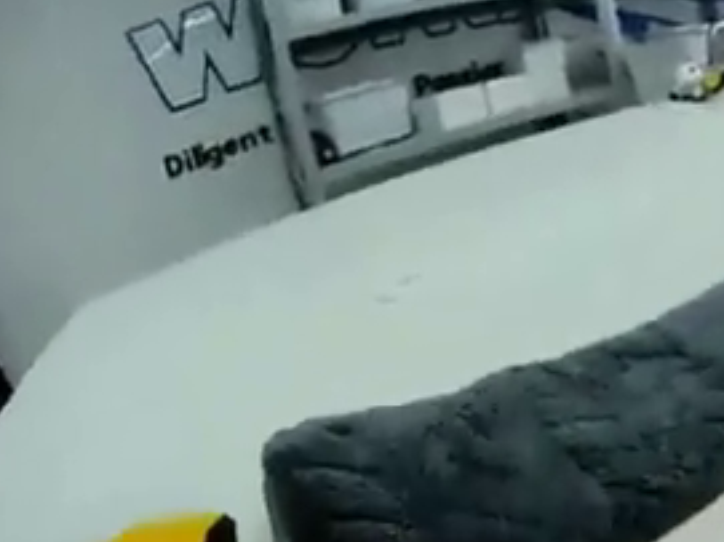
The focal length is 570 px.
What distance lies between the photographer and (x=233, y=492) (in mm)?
282

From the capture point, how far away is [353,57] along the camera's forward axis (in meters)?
2.667

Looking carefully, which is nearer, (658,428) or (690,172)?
(658,428)

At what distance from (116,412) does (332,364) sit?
8.33 inches

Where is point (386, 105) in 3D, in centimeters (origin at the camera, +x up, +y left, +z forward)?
(70.8, -8.1, 238.5)

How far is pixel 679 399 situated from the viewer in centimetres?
18.7

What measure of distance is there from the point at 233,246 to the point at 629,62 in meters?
2.059

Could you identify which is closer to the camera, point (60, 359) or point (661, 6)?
point (60, 359)

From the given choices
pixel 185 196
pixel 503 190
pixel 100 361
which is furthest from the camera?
pixel 185 196

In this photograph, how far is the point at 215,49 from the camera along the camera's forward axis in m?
2.495

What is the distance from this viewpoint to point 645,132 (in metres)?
0.877

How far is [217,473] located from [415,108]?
2327 millimetres

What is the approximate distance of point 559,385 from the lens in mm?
218

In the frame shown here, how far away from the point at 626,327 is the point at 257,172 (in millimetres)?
2496

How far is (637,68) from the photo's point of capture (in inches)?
86.88

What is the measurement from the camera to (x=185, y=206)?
8.461 feet

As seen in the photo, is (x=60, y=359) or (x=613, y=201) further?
(x=60, y=359)

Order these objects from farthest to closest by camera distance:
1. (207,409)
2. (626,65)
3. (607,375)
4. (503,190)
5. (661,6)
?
(661,6)
(626,65)
(503,190)
(207,409)
(607,375)

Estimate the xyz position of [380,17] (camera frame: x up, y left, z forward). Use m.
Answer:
(1.009, -0.024, 2.130)

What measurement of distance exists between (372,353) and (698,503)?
0.826ft

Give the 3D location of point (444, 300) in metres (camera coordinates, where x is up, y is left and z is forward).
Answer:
(-0.022, -0.063, 0.433)

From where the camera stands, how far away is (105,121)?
238.4 cm

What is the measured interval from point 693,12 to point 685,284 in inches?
155.13
